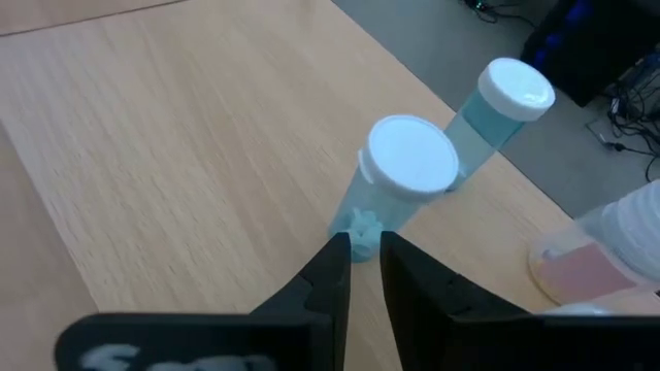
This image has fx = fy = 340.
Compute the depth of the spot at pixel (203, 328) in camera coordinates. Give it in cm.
About 3.5 centimeters from the camera.
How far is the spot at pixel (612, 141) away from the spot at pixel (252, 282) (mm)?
About 2190 millimeters, straight-line.
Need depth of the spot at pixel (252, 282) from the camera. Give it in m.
About 0.124 meters from the camera.
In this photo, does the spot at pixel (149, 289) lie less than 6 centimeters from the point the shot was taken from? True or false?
false
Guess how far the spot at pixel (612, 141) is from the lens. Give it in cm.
It's about 171.4 centimeters away.
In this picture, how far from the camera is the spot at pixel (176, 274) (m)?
Around 0.120 meters.
